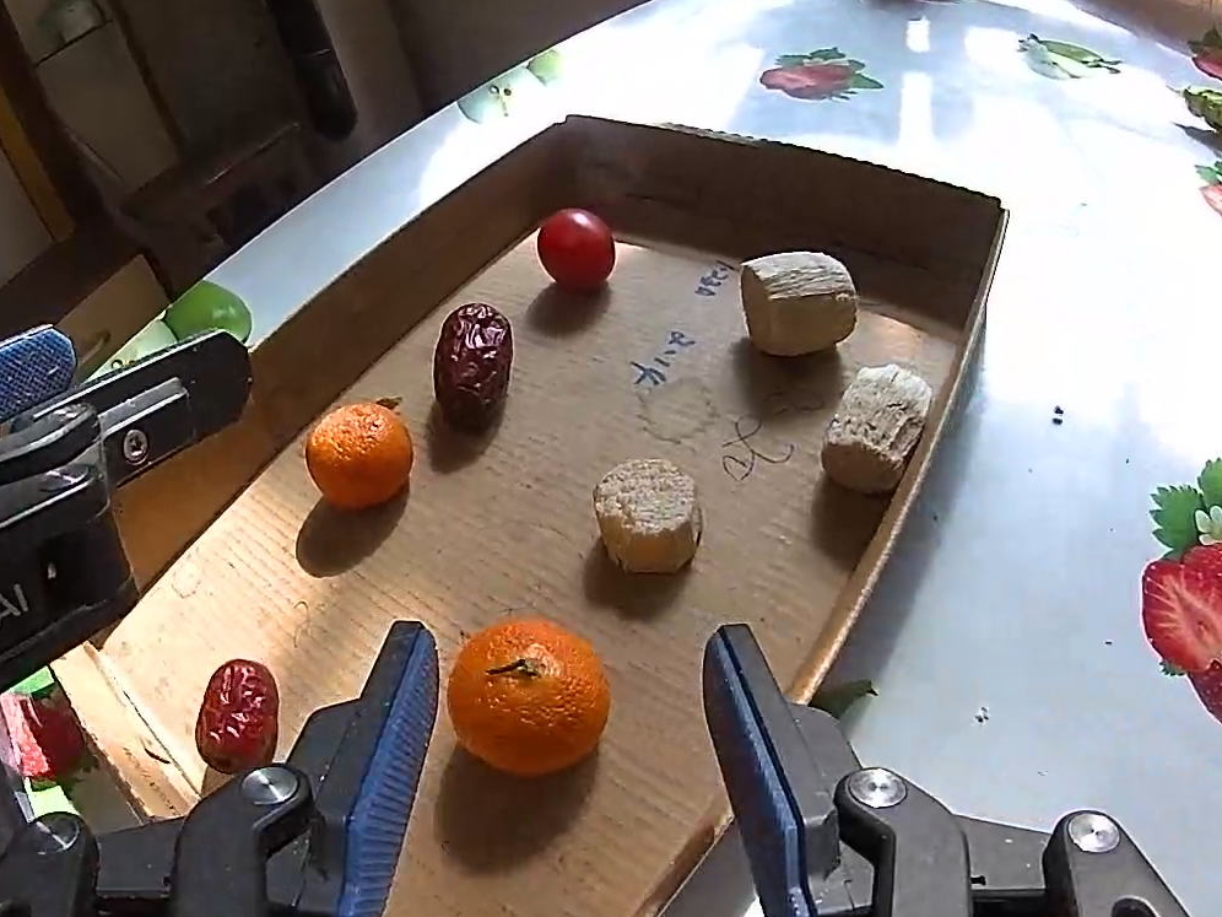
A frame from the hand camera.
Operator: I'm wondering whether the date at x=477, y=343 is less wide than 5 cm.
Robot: yes
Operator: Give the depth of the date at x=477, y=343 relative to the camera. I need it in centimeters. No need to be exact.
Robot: 24 cm
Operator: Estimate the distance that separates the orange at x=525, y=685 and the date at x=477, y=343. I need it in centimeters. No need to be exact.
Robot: 12 cm
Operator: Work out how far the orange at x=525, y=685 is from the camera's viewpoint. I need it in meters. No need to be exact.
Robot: 0.15 m
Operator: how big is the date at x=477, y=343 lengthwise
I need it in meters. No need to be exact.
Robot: 0.04 m
